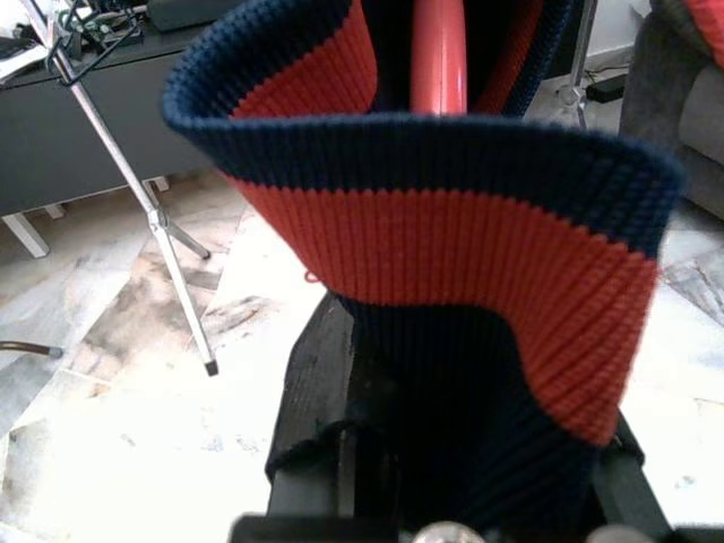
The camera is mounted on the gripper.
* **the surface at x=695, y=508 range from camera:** 73 centimeters
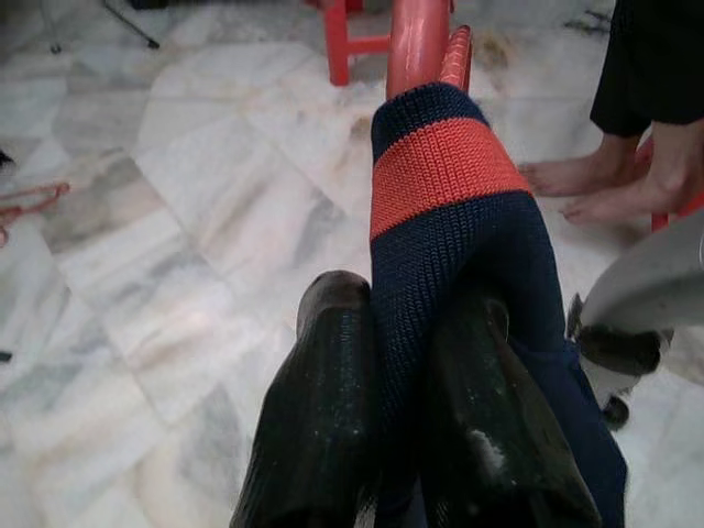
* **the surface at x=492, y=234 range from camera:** 7 centimeters
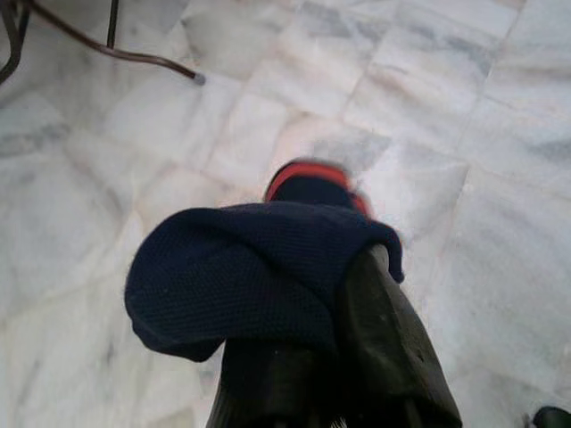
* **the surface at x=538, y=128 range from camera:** 79 centimeters
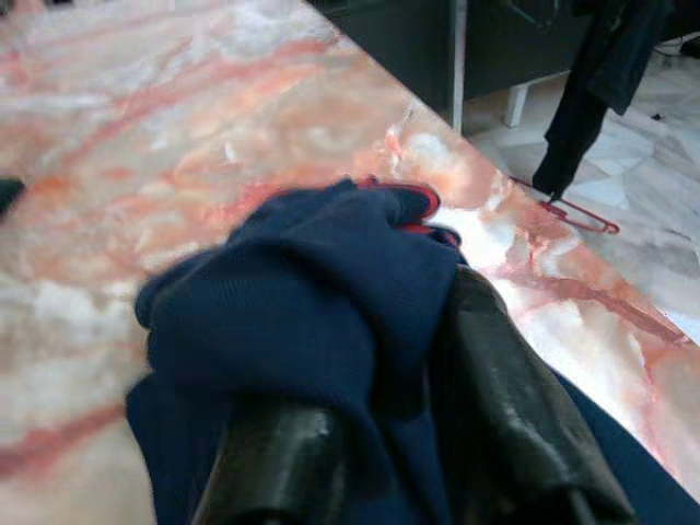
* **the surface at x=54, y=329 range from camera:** 23 centimeters
